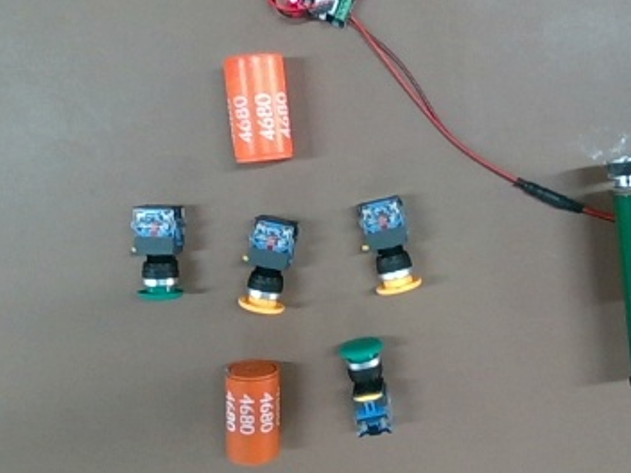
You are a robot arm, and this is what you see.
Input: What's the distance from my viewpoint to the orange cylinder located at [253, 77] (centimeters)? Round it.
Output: 53 centimeters
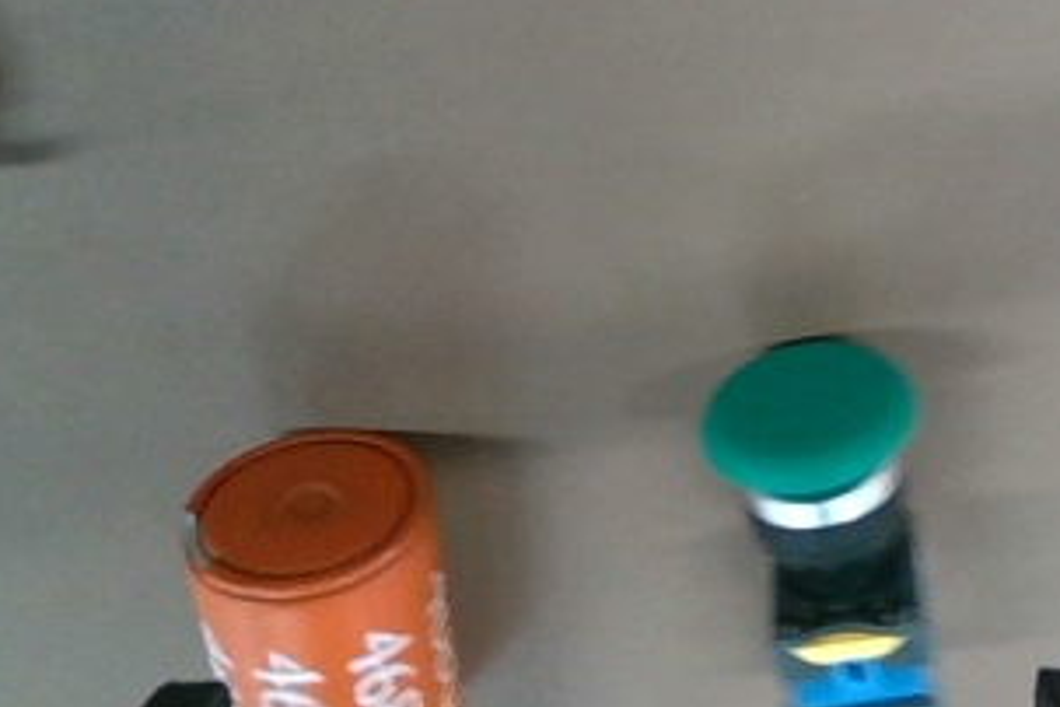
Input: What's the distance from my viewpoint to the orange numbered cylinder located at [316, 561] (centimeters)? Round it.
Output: 24 centimeters
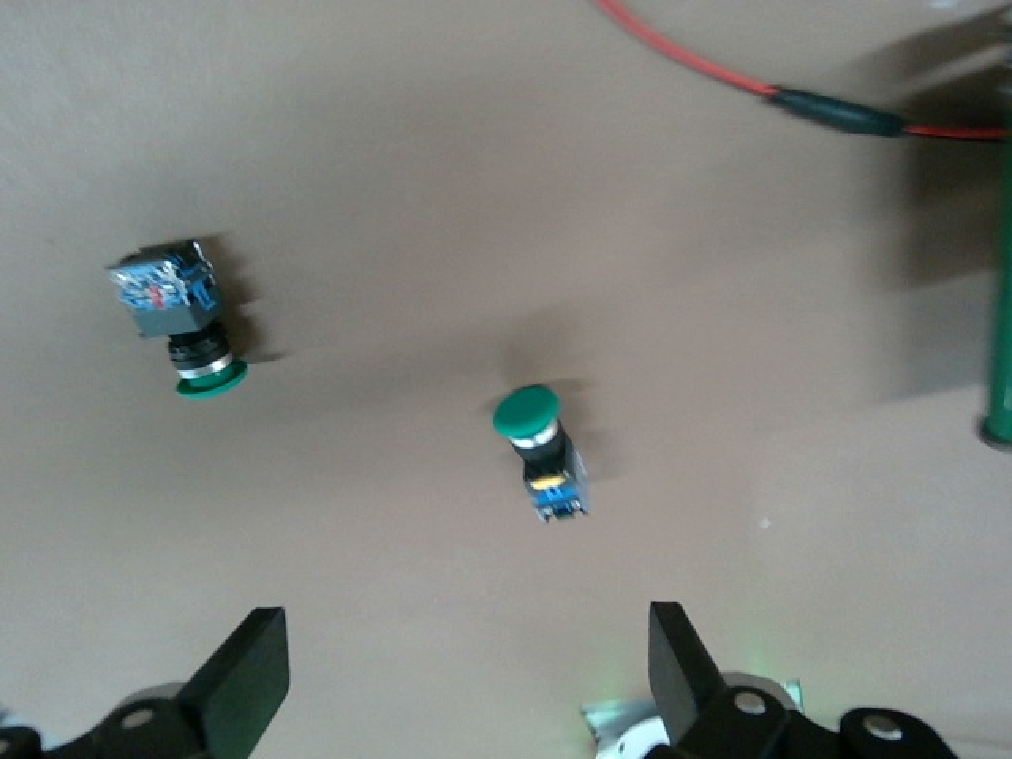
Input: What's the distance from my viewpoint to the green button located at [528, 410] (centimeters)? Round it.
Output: 33 centimeters
